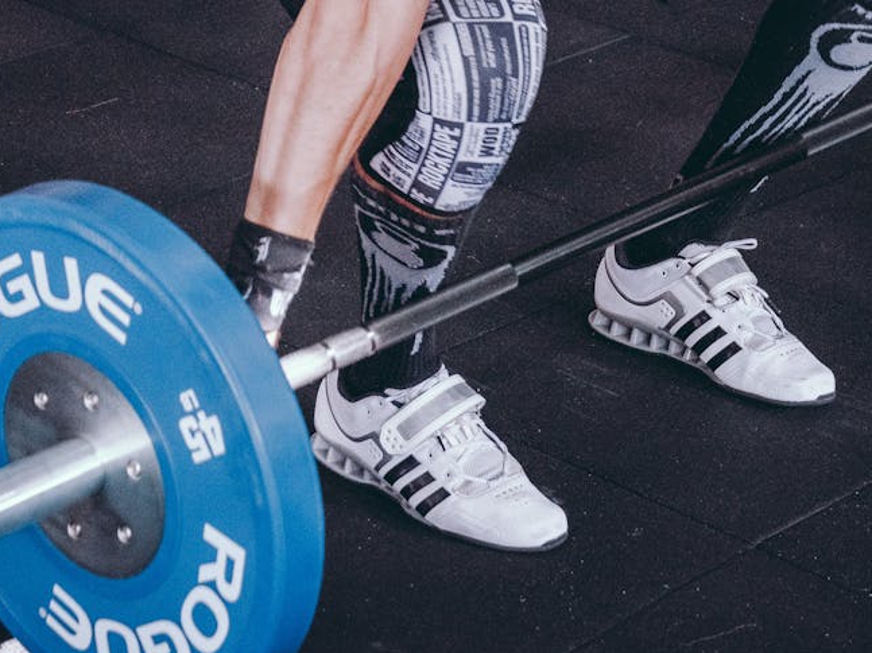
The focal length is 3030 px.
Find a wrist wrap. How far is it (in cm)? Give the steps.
Position in the image: (266, 271)
Edges: (260, 225), (276, 331)
Apparent span = sqrt((276 - 260)**2 + (331 - 225)**2) = 107 px
Real span ~ 8.7 cm
Depth = focal length * real span / apparent span = 3030 * 8.7 / 107 = 246.4 cm
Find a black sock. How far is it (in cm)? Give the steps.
Position in the image: (398, 280)
Edges: (388, 389), (405, 203)
Apparent span = sqrt((405 - 388)**2 + (389 - 203)**2) = 187 px
Real span ~ 17.3 cm
Depth = focal length * real span / apparent span = 3030 * 17.3 / 187 = 280.3 cm
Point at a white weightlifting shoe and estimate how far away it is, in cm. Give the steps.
Position in the image: (436, 462)
Edges: (317, 395), (566, 535)
Apparent span = sqrt((566 - 317)**2 + (535 - 395)**2) = 286 px
Real span ~ 27.0 cm
Depth = focal length * real span / apparent span = 3030 * 27.0 / 286 = 286.0 cm
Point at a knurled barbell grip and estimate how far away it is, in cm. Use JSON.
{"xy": [623, 224], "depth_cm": 274.4}
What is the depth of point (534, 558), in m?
2.811
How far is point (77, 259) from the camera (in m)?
2.350
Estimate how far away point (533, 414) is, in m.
3.052
